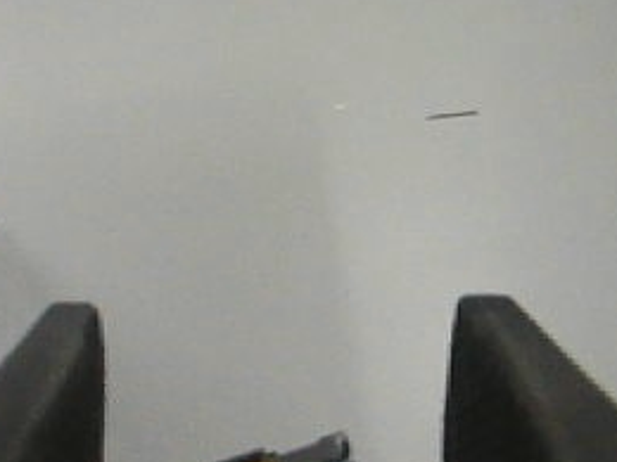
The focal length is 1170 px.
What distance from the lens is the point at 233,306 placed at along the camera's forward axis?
5.477ft

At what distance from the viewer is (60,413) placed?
0.313ft

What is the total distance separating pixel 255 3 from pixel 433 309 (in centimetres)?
97.3

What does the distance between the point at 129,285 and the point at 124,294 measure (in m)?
0.019

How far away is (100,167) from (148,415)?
1.876 ft

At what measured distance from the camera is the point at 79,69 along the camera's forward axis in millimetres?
2230

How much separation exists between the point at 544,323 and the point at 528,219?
215mm

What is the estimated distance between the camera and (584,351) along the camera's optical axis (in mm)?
1544

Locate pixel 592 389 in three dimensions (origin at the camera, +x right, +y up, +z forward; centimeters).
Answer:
(2.4, -1.3, 10.1)

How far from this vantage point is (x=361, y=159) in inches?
75.02

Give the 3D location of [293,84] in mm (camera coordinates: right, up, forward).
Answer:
(-29, 266, 2110)

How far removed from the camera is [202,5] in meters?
2.378

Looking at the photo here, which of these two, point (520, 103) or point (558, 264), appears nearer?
point (558, 264)

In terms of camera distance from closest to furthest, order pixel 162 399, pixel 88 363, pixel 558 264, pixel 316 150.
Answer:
pixel 88 363
pixel 162 399
pixel 558 264
pixel 316 150

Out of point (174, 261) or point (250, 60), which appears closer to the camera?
point (174, 261)

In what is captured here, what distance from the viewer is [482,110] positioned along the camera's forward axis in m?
1.981

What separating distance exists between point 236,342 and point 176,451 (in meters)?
0.189

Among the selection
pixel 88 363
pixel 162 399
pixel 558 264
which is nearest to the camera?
pixel 88 363

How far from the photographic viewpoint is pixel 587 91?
6.540 ft

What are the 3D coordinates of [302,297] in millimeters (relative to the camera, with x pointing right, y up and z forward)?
(-9, -93, 1673)

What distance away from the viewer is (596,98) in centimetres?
197.8

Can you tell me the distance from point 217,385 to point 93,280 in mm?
301

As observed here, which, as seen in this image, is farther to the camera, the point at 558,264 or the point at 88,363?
the point at 558,264
